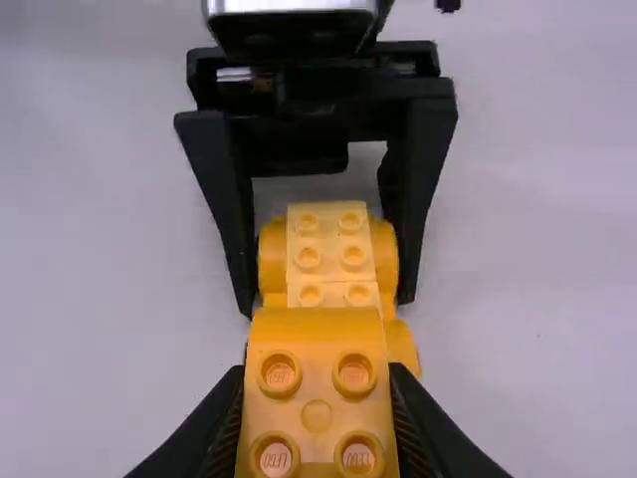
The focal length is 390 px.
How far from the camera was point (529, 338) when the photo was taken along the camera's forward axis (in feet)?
0.552

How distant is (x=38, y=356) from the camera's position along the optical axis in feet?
0.518

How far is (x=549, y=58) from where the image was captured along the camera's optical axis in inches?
12.34

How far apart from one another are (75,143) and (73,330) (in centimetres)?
12.8

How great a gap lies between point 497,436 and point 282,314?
4.11 inches

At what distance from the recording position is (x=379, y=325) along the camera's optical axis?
0.093 meters

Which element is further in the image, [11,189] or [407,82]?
[11,189]

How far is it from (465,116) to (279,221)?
0.173 m

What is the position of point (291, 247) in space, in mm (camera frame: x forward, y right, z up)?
(143, -10, -1)

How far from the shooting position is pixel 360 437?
7.6 cm

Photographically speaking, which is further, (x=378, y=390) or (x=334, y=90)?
(x=334, y=90)

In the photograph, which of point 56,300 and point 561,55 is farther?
point 561,55

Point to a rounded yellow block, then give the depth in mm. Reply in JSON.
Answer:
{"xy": [316, 419], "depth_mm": 79}

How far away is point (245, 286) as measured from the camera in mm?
150

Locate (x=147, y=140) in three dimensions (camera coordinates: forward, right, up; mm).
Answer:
(239, -106, 63)

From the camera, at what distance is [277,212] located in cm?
20.7

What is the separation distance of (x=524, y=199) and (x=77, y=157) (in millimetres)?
259

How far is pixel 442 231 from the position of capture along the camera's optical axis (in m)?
0.202
